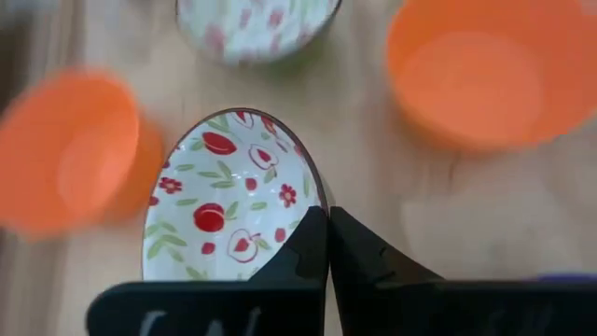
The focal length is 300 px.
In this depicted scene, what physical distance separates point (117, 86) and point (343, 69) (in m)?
0.170

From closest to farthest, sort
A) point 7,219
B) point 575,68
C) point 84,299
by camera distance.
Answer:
point 575,68, point 7,219, point 84,299

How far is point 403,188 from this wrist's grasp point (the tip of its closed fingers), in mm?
114

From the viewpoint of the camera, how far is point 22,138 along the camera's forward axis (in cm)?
22.7

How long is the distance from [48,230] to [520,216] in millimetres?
303

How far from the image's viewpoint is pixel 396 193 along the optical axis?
20.6cm

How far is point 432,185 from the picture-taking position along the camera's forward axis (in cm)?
20.3

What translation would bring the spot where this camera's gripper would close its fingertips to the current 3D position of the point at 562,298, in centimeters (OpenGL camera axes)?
(2.0, 0.4, 7.5)

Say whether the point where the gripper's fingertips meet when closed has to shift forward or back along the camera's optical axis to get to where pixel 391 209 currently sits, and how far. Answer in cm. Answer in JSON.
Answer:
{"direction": "forward", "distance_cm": 9.4}

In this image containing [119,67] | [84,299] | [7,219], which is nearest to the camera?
[7,219]

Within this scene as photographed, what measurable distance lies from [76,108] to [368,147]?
23.0cm

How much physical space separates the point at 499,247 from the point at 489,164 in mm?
54

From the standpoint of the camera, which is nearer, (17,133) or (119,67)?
(17,133)

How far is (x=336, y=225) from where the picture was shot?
87 mm

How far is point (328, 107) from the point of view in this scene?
234 mm

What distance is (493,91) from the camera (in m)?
0.210

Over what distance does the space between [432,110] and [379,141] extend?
0.043 m

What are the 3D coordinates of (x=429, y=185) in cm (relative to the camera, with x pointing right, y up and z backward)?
(8.7, -1.0, -20.3)

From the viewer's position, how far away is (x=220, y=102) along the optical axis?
25.3cm

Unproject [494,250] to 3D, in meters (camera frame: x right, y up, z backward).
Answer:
(0.120, -0.049, -0.185)

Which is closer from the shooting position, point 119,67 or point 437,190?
point 437,190

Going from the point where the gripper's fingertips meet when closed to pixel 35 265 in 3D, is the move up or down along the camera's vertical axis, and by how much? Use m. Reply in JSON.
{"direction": "down", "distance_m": 0.057}

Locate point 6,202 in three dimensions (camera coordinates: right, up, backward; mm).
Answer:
(-204, -22, -207)

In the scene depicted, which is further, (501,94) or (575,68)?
(501,94)

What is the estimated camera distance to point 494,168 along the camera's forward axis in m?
0.199

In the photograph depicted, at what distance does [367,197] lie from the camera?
0.683 feet

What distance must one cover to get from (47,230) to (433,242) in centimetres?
25.0
